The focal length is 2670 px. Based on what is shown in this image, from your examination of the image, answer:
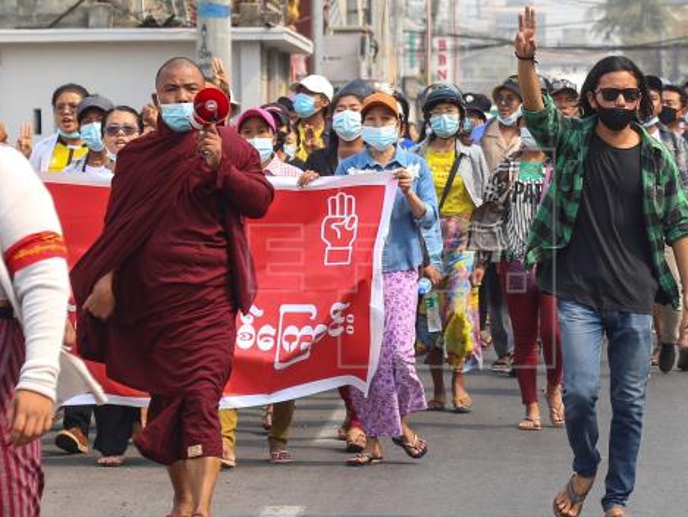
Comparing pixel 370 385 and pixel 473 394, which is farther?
pixel 473 394

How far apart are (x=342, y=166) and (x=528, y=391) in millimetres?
1856

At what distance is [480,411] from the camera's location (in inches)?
640

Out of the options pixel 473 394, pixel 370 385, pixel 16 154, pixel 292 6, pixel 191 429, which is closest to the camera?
pixel 16 154

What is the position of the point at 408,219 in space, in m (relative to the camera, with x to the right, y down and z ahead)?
(0.34, -0.20, 13.99)

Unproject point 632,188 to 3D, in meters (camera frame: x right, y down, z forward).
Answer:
(1.16, -0.28, 10.72)

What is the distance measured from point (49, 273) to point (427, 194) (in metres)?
7.36

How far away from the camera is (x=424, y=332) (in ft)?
54.0

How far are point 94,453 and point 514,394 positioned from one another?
4007mm

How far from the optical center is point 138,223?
10.8 m

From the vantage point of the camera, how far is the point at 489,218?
15835 mm

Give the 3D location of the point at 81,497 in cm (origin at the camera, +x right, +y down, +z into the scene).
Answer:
(-120, 109, 1218)

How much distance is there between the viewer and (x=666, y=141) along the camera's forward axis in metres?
17.4

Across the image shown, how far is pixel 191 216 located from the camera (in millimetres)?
10791

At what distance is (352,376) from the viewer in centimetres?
1360

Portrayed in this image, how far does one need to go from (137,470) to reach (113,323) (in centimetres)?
233

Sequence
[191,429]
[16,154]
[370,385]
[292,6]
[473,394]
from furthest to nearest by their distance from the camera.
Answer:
[292,6], [473,394], [370,385], [191,429], [16,154]

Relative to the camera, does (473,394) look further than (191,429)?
Yes

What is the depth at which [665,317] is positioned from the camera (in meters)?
15.2

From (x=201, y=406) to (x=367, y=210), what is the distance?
3571mm

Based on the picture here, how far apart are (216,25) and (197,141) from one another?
1099cm

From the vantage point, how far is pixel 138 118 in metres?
15.0

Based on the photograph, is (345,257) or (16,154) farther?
(345,257)
